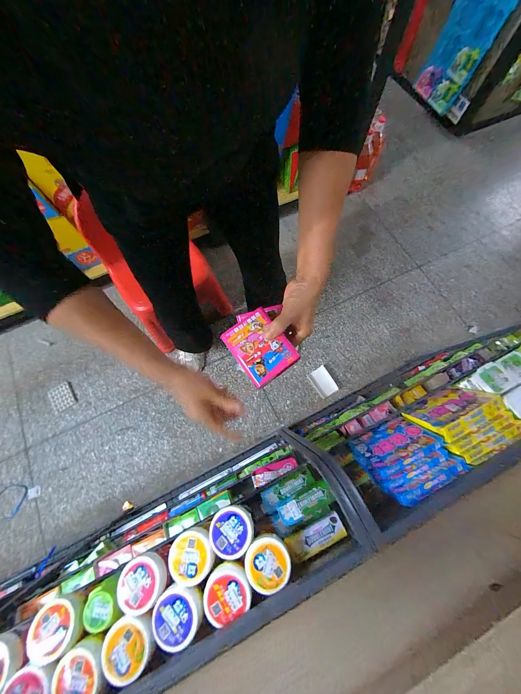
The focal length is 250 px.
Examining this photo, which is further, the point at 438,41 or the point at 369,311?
the point at 438,41

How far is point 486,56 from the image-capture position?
1.293m

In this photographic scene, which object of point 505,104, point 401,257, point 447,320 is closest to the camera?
point 447,320

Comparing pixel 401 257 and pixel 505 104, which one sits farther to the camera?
pixel 505 104

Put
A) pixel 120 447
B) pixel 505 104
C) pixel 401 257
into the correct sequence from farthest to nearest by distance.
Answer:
pixel 505 104, pixel 401 257, pixel 120 447

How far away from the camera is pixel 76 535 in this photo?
974 millimetres

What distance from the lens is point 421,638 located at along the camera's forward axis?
7.61 inches

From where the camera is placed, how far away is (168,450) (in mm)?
1042

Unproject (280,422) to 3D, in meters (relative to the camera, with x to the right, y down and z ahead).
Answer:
(0.085, 0.321, 1.062)

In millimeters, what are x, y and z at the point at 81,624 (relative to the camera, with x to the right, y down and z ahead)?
(-213, 331, 297)

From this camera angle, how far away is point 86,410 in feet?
3.590

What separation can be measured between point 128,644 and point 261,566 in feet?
0.543

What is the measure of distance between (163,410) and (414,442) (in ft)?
3.216

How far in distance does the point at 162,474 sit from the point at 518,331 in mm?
1227

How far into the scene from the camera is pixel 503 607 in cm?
17.5

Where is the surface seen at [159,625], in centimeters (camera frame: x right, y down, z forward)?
(-11.6, 31.9, 28.5)

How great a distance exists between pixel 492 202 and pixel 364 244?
2.841 feet

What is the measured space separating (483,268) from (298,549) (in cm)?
162.3

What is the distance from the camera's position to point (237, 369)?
114.2cm

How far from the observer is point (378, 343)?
1.171m

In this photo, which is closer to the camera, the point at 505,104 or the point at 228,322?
the point at 228,322

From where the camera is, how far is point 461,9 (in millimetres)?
1274

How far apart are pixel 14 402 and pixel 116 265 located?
3.434 ft
